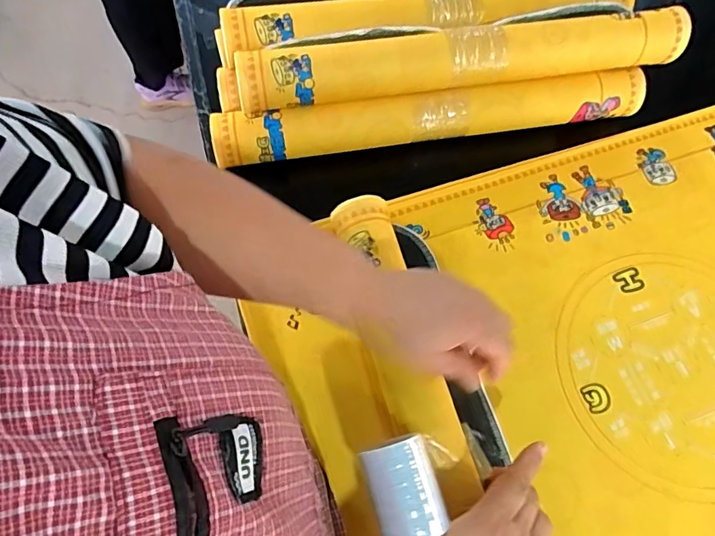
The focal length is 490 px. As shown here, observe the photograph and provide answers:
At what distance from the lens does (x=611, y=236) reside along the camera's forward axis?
0.55m

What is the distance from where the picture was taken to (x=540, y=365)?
492 mm

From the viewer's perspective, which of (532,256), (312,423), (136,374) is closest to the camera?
(136,374)

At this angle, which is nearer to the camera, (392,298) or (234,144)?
(392,298)

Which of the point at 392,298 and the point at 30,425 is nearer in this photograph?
the point at 30,425

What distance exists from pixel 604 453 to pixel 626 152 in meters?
0.36

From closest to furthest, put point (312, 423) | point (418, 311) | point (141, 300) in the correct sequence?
point (141, 300), point (418, 311), point (312, 423)

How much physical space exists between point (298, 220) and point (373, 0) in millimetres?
329

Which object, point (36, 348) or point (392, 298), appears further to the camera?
point (392, 298)

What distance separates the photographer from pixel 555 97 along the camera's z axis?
1.877 ft

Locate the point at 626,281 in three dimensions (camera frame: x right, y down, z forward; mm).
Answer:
(292, 15, 531)

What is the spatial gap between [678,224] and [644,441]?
24.8 cm

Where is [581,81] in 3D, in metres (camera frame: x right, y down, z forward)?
(0.260, -0.216, 0.566)

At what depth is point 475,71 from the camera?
0.54 m

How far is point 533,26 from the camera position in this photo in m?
0.55

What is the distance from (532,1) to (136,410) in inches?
24.30

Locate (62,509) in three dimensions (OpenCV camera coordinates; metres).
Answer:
(-0.096, 0.078, 0.158)

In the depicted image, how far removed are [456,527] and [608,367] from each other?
0.25 meters

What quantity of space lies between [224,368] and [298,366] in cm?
24.4

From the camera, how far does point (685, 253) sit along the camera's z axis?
0.54 m

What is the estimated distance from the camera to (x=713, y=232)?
0.55 meters

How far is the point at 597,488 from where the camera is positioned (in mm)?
453

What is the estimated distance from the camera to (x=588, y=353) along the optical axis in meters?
0.50
